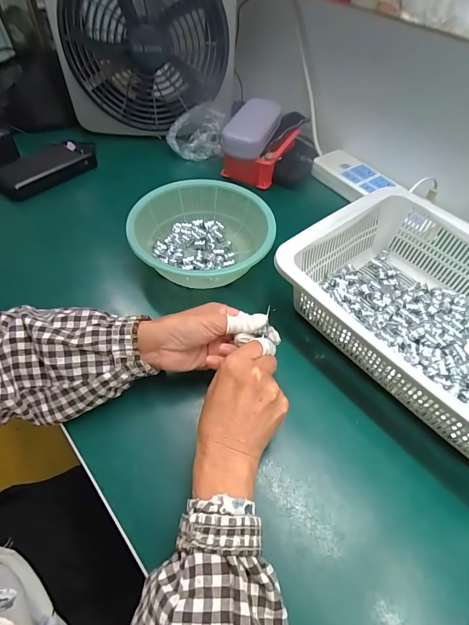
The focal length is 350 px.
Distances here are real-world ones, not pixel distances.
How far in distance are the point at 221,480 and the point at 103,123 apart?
2.358 feet

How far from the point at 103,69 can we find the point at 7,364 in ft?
1.920

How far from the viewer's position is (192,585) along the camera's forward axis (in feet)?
0.747

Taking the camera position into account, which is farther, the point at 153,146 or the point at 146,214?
the point at 153,146

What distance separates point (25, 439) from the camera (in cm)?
113.1

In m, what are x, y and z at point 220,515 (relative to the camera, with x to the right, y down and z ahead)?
(-0.010, 0.143, 0.244)

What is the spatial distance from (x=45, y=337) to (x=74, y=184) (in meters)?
0.402

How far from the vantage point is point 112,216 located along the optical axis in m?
0.602

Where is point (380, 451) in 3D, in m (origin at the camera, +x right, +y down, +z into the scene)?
(0.146, 0.139, 0.347)

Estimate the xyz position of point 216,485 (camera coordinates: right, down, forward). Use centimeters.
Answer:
(-1.4, 13.0, 26.0)

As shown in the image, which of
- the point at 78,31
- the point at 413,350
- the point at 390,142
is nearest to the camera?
the point at 413,350

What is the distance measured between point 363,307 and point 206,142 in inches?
17.66

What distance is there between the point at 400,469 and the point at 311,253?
0.247m

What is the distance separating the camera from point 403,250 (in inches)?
19.54

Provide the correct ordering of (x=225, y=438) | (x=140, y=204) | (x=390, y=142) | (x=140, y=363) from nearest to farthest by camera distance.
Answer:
(x=225, y=438), (x=140, y=363), (x=140, y=204), (x=390, y=142)

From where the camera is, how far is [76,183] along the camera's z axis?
616mm

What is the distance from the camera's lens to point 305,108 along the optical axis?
98.0 centimetres

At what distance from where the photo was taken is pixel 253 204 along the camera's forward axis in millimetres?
505

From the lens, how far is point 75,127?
2.360ft

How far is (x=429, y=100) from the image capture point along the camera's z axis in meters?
0.590

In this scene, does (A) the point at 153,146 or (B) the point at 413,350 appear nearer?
(B) the point at 413,350

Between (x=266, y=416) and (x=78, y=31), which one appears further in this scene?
(x=78, y=31)

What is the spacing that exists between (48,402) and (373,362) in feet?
1.061
